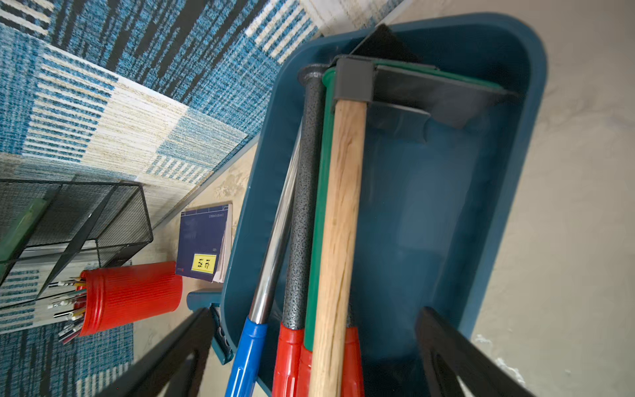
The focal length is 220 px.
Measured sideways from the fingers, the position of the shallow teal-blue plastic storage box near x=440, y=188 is 0.125 m to the right.
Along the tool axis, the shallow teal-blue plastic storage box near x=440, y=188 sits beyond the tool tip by 0.142 m.
